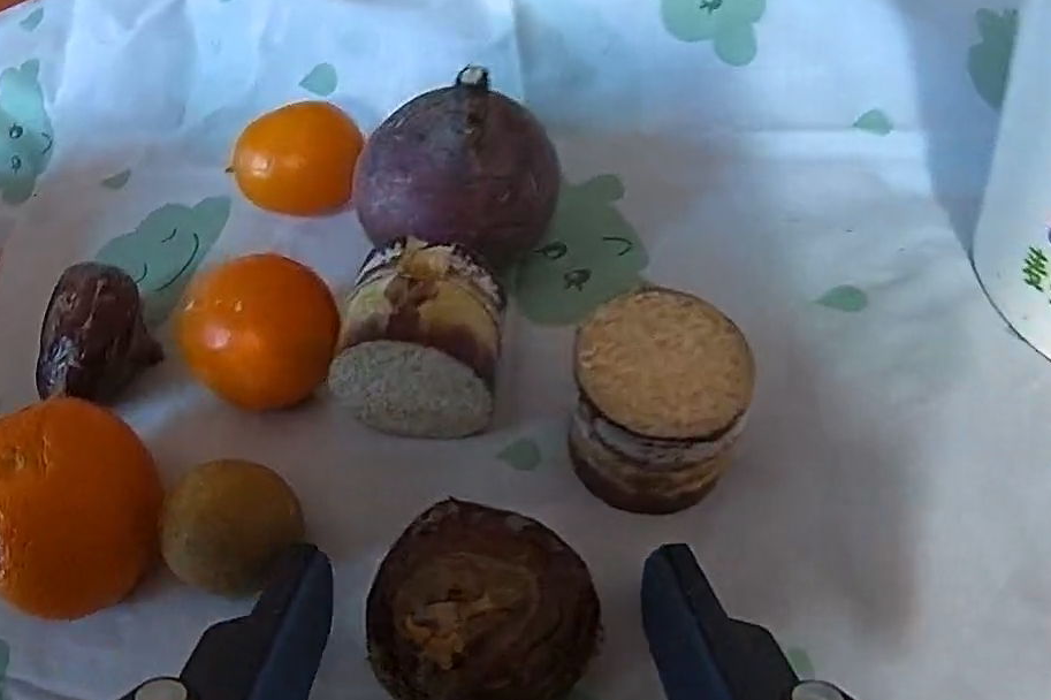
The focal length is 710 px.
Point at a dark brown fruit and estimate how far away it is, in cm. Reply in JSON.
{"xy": [484, 616], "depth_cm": 10.1}
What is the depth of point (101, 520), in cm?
11.9
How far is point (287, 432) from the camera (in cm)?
15.5
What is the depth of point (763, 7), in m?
0.203
